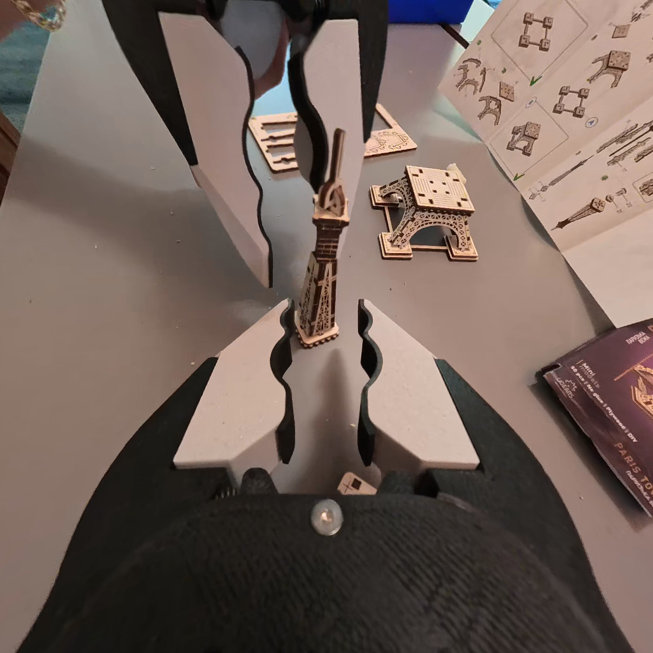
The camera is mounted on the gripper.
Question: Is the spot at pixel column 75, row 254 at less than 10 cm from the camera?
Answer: No

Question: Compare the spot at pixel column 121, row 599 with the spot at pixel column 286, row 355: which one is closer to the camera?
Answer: The spot at pixel column 121, row 599

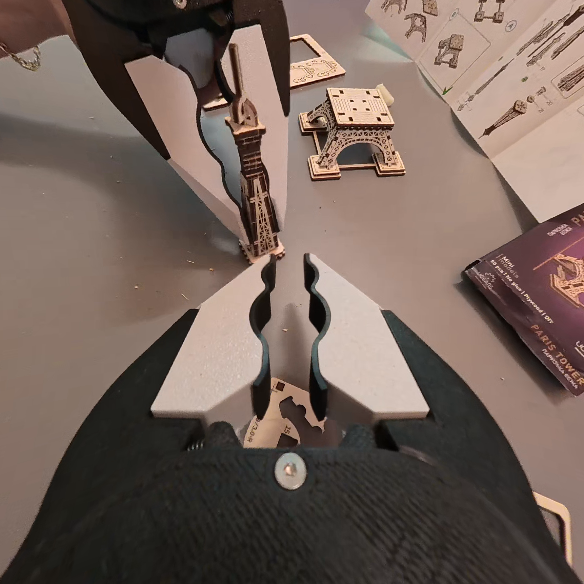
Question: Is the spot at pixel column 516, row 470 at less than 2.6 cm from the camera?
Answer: No

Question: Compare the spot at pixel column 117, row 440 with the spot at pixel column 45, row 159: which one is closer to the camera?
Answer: The spot at pixel column 117, row 440

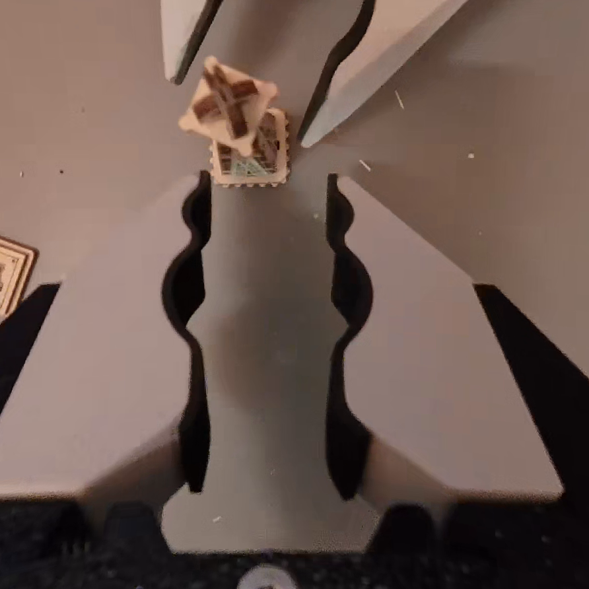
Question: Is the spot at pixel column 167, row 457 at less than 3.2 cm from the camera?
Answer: No

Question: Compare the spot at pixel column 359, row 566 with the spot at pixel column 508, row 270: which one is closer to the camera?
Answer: The spot at pixel column 359, row 566

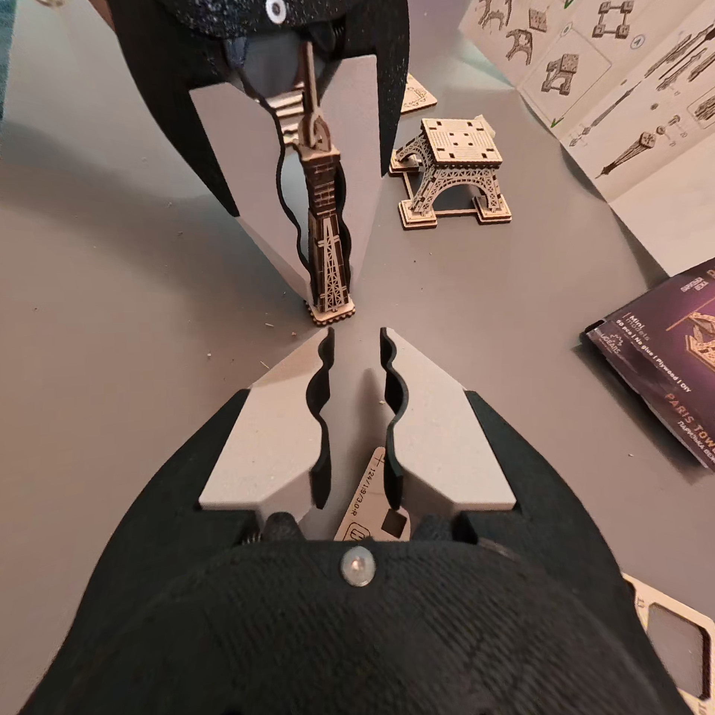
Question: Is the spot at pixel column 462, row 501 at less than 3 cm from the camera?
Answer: No

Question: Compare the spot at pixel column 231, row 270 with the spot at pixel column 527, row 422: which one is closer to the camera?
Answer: The spot at pixel column 527, row 422

